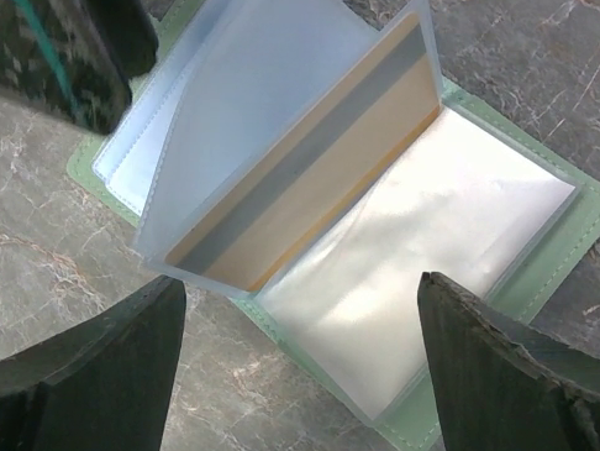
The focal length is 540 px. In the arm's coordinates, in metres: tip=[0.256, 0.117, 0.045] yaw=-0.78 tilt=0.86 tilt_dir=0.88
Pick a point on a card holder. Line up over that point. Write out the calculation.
Card holder: at (427, 234)
Where the gripper would land: (309, 272)
Gap right in the image ~ 0.038 m
Gap up in the image ~ 0.013 m
Image right, in the arm's axes = (cos(yaw), sin(yaw)) = (cos(-0.78), sin(-0.78)) = (0.711, -0.703)
Image up, in the arm's axes = (-sin(yaw), cos(yaw)) = (0.703, 0.711)
Move = gap right * image right + gap up * image up = 0.038 * (0.711, -0.703) + 0.013 * (0.703, 0.711) = (0.036, -0.017) m
Target = tip + move = (0.256, 0.117) + (0.036, -0.017) = (0.292, 0.100) m
Length of the move = sqrt(0.036**2 + (-0.017)**2) = 0.040 m
Lined up to begin with (within 0.02 m)? 0.040 >= 0.02, so no
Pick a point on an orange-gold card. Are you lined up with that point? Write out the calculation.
Orange-gold card: at (316, 184)
Where the gripper would land: (309, 272)
Gap right in the image ~ 0.005 m
Gap up in the image ~ 0.028 m
Image right, in the arm's axes = (cos(yaw), sin(yaw)) = (cos(-0.78), sin(-0.78)) = (0.711, -0.703)
Image up, in the arm's axes = (-sin(yaw), cos(yaw)) = (0.703, 0.711)
Move = gap right * image right + gap up * image up = 0.005 * (0.711, -0.703) + 0.028 * (0.703, 0.711) = (0.023, 0.016) m
Target = tip + move = (0.256, 0.117) + (0.023, 0.016) = (0.279, 0.133) m
Length of the move = sqrt(0.023**2 + 0.016**2) = 0.028 m
Lined up (within 0.02 m)? 0.028 >= 0.02, so no
